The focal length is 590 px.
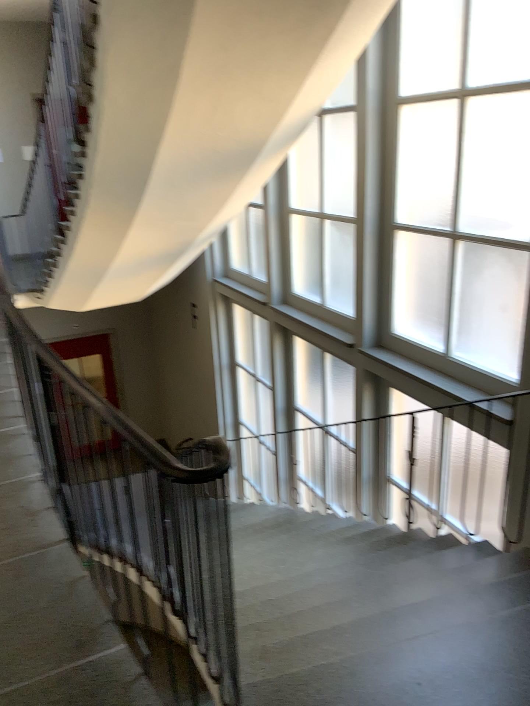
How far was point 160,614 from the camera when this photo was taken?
1.53 meters

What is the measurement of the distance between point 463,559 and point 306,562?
96 cm

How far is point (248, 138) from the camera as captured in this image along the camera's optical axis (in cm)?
404

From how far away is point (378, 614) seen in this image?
232cm

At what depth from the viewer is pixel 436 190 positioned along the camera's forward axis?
3.92 metres

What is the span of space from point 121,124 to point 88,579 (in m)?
2.68

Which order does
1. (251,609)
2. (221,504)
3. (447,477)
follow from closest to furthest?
(221,504) → (251,609) → (447,477)

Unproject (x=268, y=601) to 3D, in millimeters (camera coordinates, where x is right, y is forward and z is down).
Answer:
(19, 2832, 1233)

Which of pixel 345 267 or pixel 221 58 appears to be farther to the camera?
pixel 345 267

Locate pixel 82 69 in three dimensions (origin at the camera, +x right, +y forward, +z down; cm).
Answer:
(-112, 364, -171)

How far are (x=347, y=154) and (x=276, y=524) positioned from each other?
2906 mm

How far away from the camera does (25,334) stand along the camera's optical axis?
2959 mm

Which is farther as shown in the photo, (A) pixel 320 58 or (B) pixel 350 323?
(B) pixel 350 323

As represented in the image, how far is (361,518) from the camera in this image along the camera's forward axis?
470cm

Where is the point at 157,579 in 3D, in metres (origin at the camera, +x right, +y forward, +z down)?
(-0.36, 2.01, 0.80)

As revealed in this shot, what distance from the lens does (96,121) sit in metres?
3.78

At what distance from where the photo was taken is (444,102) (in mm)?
3730

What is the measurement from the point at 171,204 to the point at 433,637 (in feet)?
12.4

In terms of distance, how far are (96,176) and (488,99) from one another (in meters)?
2.68

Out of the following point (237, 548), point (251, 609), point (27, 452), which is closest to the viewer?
point (251, 609)

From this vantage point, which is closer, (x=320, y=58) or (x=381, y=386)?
(x=320, y=58)

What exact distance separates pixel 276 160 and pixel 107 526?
10.5ft

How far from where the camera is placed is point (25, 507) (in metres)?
2.80
